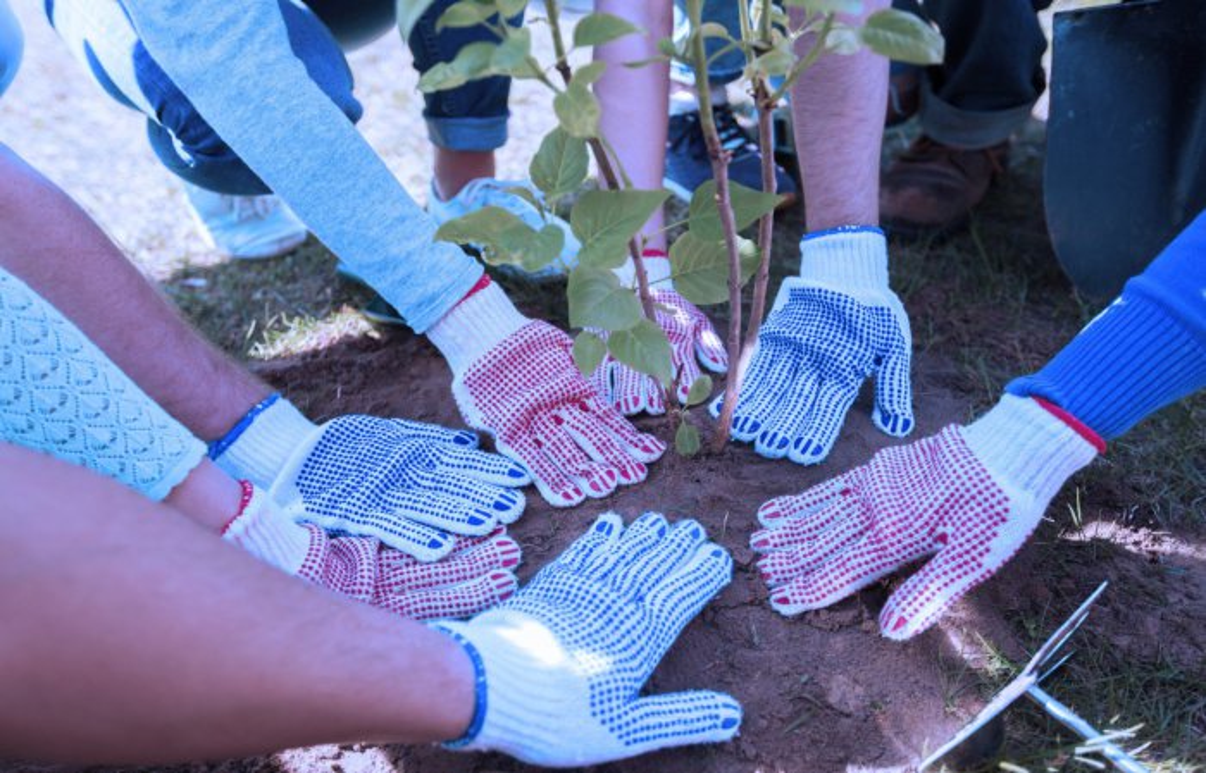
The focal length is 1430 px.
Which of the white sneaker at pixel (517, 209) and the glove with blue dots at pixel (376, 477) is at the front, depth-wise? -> The glove with blue dots is closer.
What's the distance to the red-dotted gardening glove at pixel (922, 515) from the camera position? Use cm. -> About 86.2cm from the camera.
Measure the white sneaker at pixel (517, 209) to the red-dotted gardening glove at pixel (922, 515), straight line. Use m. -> Just about 0.528m.
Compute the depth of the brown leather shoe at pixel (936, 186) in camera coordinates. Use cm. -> Around 131.5cm.
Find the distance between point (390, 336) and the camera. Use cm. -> That's 120.7cm.
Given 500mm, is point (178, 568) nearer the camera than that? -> no
